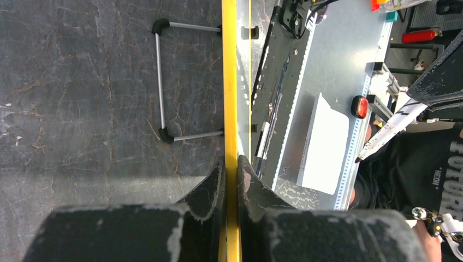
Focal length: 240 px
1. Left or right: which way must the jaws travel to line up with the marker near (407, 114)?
Right
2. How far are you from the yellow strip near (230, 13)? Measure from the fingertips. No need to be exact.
About 8 cm
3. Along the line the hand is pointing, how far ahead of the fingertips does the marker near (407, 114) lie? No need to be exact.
About 2 cm
